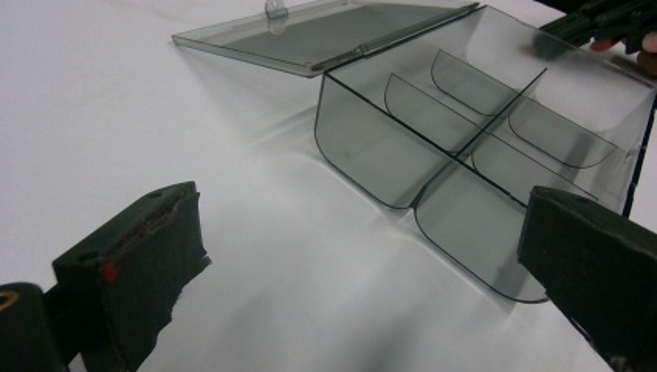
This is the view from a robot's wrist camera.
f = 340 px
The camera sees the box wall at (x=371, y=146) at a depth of 14.4 cm.
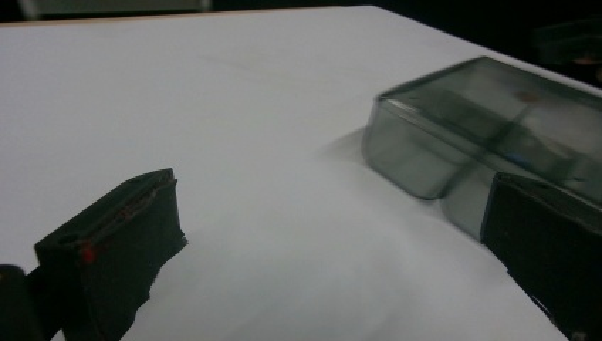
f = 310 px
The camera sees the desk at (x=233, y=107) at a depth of 24.6 cm.
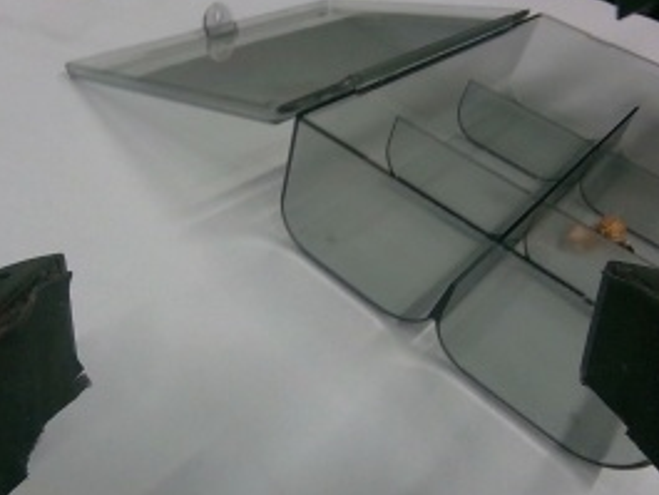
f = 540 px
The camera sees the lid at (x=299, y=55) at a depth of 28.4 cm.
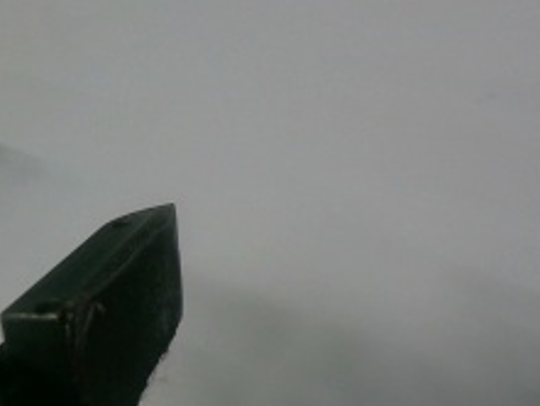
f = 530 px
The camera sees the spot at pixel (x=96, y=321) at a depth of 6.9 cm.
